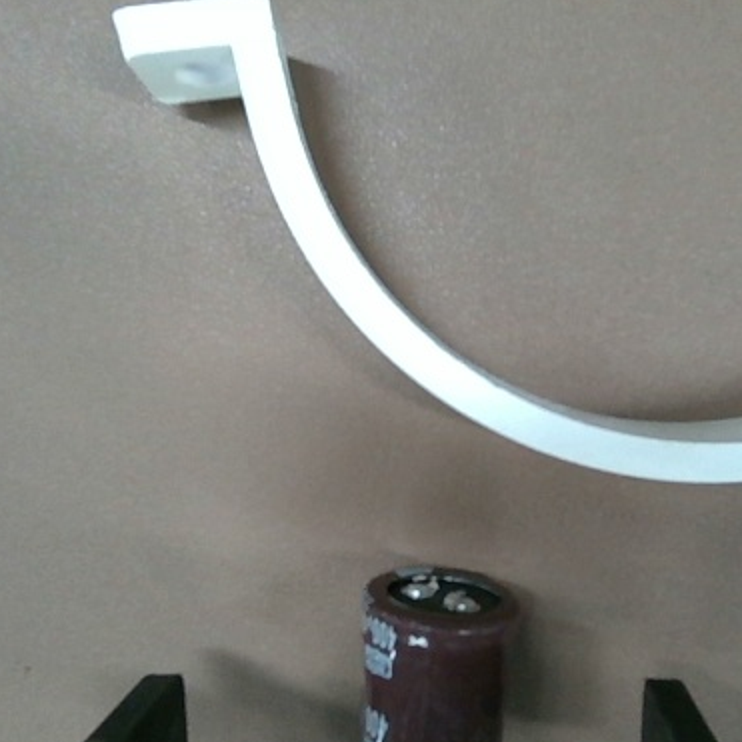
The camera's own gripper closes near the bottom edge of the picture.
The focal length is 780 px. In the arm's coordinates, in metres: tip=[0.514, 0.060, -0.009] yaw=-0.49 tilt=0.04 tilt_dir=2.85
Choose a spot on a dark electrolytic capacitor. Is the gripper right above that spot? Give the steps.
Dark electrolytic capacitor: pixel (441, 625)
Going straight down, the gripper lands at: (413, 721)
Offset right in the image ≈ 0.009 m
Offset up in the image ≈ 0.031 m
Image right, in the arm's axes = (cos(yaw), sin(yaw)) = (cos(-0.49), sin(-0.49)) = (0.882, -0.471)
Image up, in the arm's axes = (-sin(yaw), cos(yaw)) = (0.471, 0.882)
Move = offset right × image right + offset up × image up = 0.009 × (0.882, -0.471) + 0.031 × (0.471, 0.882) = (0.023, 0.023) m
New position = tip + move = (0.514, 0.060) + (0.023, 0.023) = (0.537, 0.083) m
Length of the move = √(0.023² + 0.023²) = 0.033 m
Lined up (within 0.02 m)? 0.033 ≥ 0.02, so no
